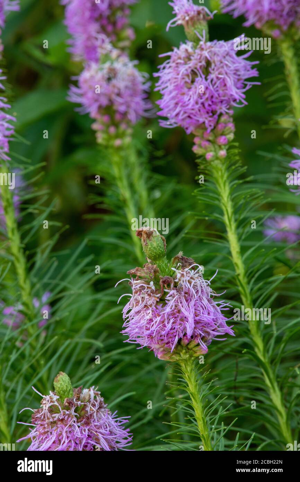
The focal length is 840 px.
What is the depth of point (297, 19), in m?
0.509
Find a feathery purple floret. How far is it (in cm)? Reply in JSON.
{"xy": [175, 313], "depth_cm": 34.5}
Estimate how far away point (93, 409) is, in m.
0.355
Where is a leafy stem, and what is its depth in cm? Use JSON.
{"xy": [245, 293], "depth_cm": 43.0}
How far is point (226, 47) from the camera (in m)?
0.417
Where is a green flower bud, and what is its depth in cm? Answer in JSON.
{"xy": [152, 244], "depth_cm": 35.1}
